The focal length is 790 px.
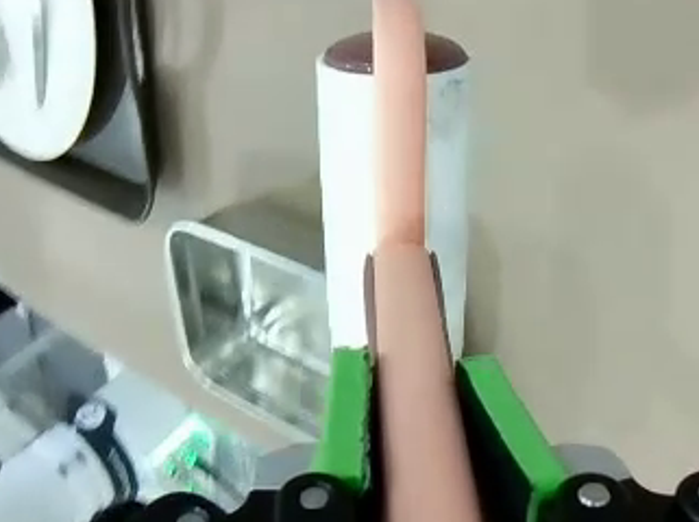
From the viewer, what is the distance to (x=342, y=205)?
0.209 metres

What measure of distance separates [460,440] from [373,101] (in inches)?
3.51

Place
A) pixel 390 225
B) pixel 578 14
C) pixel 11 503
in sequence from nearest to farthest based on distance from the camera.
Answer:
1. pixel 390 225
2. pixel 578 14
3. pixel 11 503

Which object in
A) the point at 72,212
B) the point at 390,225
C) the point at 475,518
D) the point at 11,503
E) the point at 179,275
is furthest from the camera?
the point at 11,503

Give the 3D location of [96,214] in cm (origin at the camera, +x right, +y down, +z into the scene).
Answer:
(-20.7, -3.5, 62.7)

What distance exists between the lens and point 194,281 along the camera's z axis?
1.634 feet

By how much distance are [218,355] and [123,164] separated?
156mm

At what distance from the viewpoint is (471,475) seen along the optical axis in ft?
0.409

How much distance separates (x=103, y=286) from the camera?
0.672 metres

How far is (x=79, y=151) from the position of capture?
591mm

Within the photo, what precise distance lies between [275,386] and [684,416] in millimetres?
260

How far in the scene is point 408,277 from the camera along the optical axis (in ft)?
0.561

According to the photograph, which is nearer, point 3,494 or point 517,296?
point 517,296

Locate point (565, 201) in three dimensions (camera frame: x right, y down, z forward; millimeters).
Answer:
(99, -27, 354)

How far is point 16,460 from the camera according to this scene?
828mm

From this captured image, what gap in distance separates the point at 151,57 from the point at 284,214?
0.138 metres

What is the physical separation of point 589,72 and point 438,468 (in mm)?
242

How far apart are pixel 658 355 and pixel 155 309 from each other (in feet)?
1.343

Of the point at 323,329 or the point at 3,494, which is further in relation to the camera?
the point at 3,494

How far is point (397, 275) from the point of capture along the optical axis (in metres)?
0.173

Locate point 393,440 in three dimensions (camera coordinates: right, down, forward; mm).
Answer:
(7, 30, 130)

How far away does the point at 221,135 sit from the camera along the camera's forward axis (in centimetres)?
48.4

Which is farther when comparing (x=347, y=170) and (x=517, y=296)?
(x=517, y=296)
